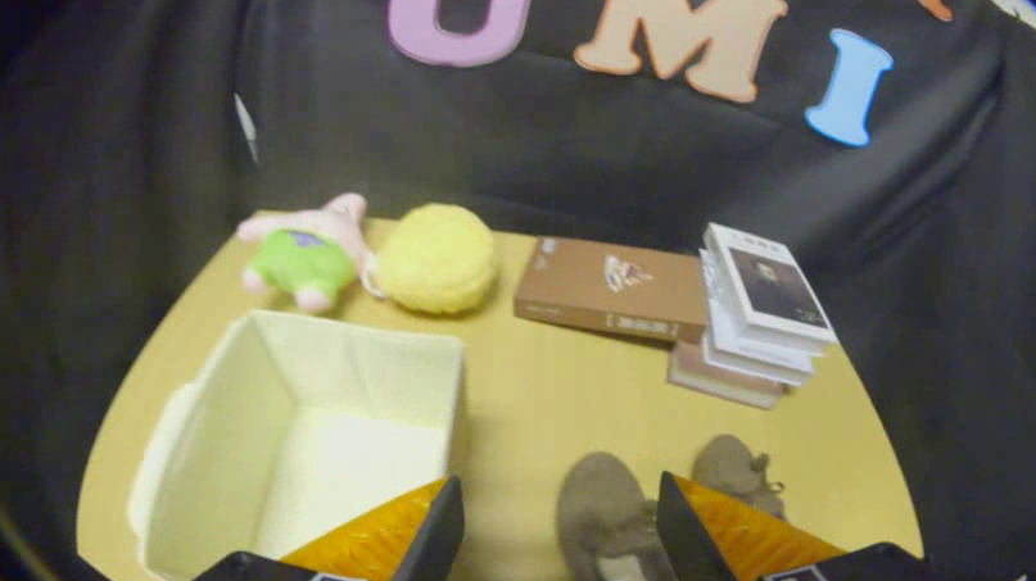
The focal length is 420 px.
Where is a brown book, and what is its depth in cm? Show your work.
Position in the image: (597, 285)
Opposite edges: (523, 275), (706, 302)
Size in pixels = sqrt((706 - 523)^2 + (302 - 275)^2) = 185 px
Actual size ≈ 26.7 cm
Distance = focal length * actual size / size in pixels = 420 * 26.7 / 185 = 60.6 cm
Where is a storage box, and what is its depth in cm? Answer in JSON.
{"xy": [312, 426], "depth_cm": 36.9}
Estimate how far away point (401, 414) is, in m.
0.394
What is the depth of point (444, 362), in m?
0.326
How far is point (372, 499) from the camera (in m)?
0.332
